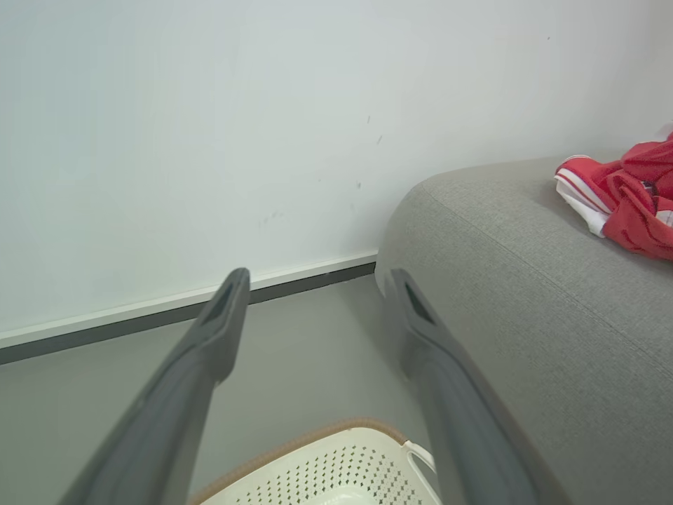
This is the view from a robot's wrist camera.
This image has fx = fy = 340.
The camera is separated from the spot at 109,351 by 22.9 inches.
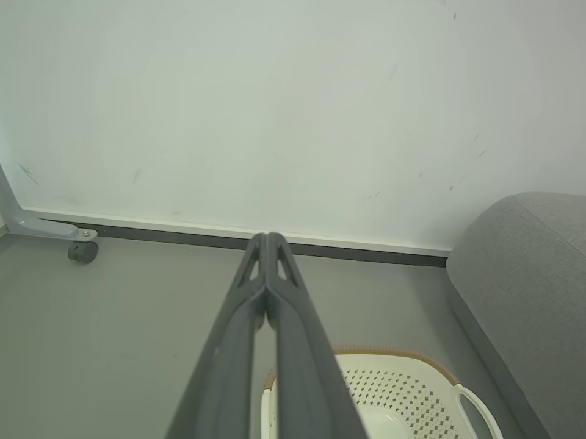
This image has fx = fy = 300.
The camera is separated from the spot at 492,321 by 22.2 inches.
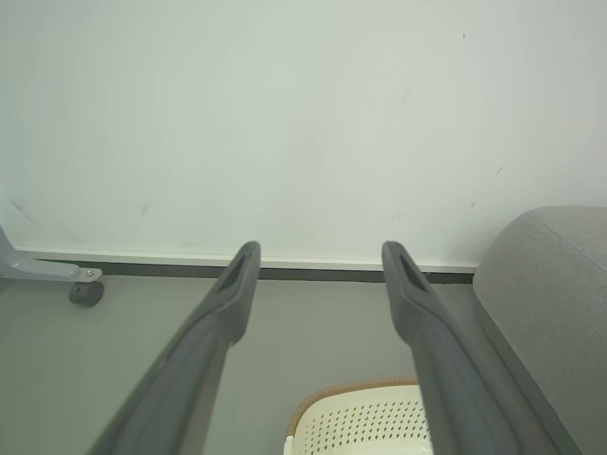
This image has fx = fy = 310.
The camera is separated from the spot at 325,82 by 22.5 inches.
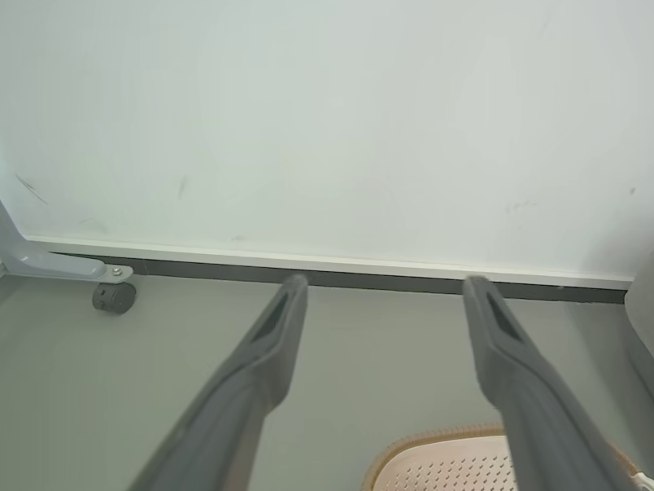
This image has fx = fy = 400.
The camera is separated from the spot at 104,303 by 27.0 inches.
